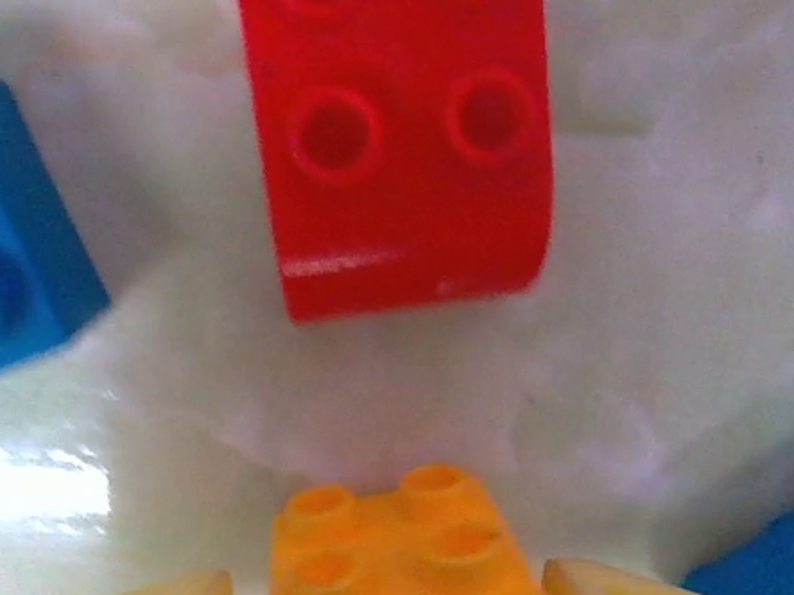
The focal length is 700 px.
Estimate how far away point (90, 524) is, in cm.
10.2
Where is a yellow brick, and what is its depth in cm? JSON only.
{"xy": [404, 561], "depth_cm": 8.3}
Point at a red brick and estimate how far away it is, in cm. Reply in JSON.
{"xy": [397, 92], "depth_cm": 7.2}
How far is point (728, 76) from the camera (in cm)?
9.6
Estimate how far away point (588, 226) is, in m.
0.099
